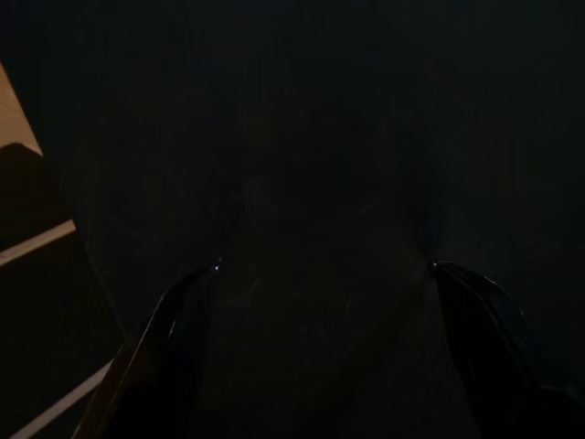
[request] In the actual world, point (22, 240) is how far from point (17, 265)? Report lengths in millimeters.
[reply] 98 millimeters
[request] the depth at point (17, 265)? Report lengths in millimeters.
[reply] 926 millimeters
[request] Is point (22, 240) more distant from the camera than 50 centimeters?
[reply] yes
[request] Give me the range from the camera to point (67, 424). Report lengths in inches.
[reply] 25.3 inches
